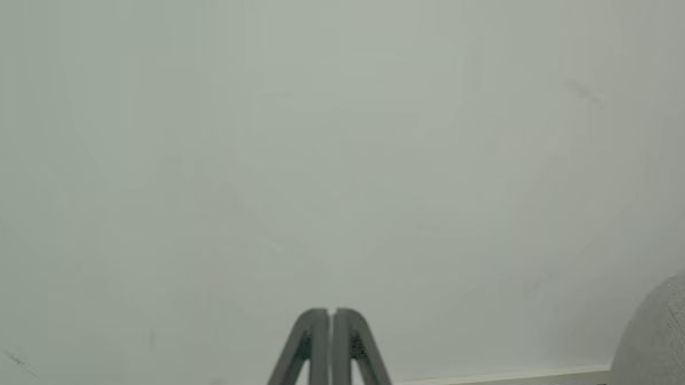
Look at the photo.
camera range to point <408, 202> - 66 centimeters
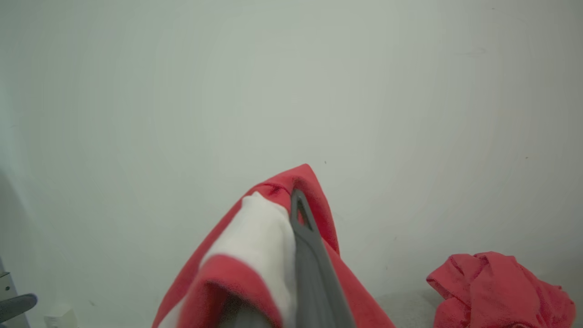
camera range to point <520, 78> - 52 centimeters
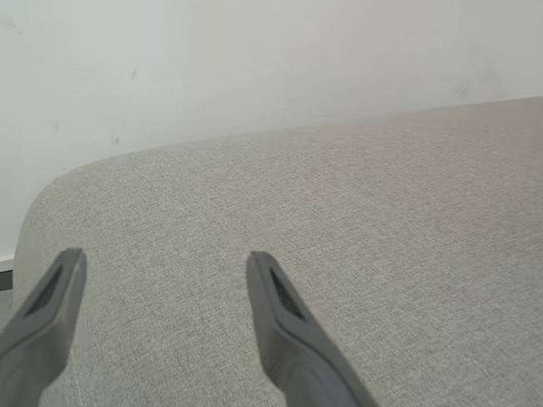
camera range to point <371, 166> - 36 centimeters
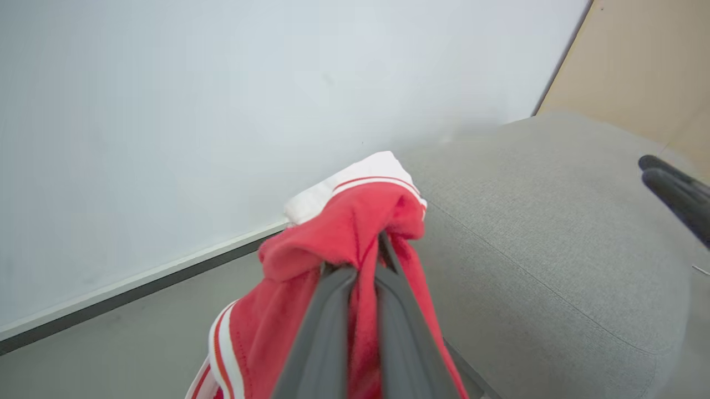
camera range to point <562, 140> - 69 centimeters
